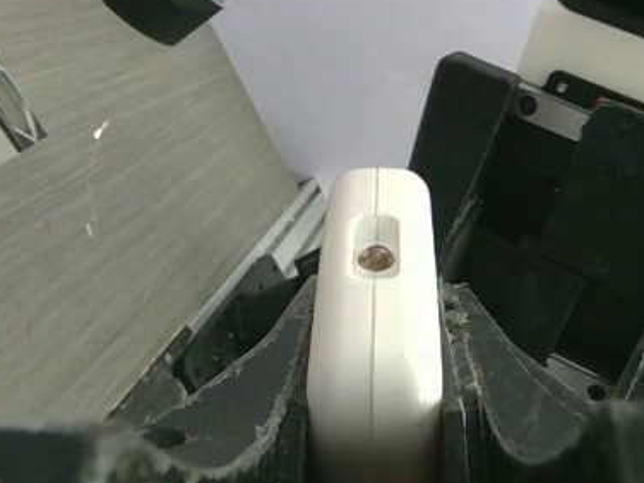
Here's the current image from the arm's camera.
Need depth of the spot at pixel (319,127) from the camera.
85.9 centimeters.

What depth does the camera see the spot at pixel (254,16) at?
82.6 centimeters.

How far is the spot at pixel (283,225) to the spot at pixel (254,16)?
24.4 centimeters.

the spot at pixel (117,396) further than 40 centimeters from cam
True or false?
True.

